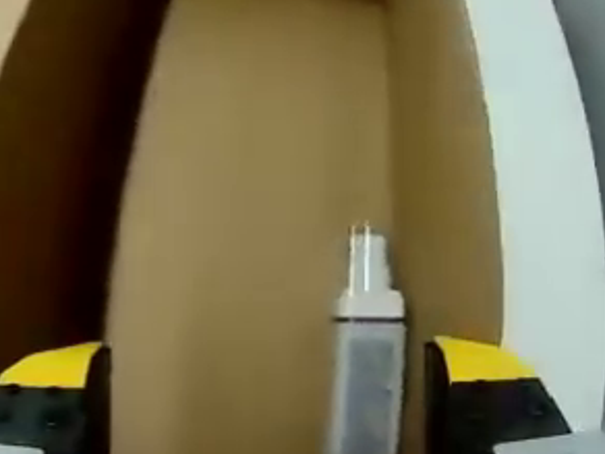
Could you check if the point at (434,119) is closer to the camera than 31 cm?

yes

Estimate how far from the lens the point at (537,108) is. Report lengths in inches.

9

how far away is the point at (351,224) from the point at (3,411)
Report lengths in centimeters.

16

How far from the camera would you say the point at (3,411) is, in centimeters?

7

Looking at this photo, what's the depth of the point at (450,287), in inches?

6

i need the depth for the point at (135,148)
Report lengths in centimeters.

19

